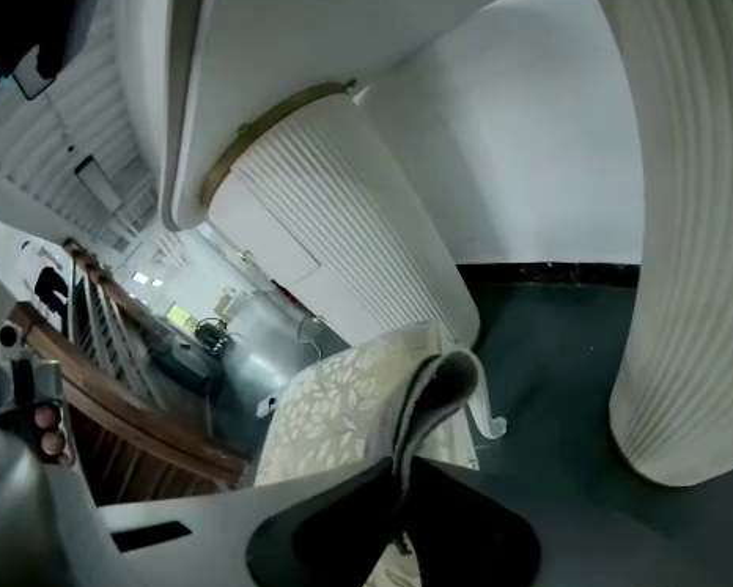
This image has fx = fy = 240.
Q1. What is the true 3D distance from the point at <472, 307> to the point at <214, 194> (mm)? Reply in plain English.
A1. Straight-line distance, the point at <472, 307> to the point at <214, 194>: 675 mm.

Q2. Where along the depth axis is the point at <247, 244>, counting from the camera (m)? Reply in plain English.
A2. Relative to the camera, the point at <247, 244> sits at a depth of 0.462 m.

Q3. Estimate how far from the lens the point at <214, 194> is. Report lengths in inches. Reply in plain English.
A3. The distance from the camera to the point at <214, 194> is 15.3 in.

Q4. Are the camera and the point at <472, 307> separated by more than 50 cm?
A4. yes

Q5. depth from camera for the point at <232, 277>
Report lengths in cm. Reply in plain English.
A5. The point at <232, 277> has a depth from the camera of 365.8 cm.

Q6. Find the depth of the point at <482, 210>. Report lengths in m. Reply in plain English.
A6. Seen from the camera, the point at <482, 210> lies at a depth of 0.636 m.

